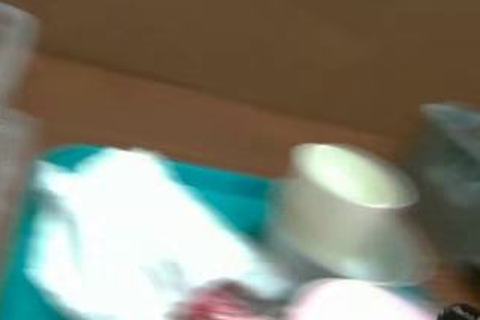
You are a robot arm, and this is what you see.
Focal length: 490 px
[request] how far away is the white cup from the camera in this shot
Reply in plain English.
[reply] From where the picture was taken, the white cup is about 32.4 centimeters away.
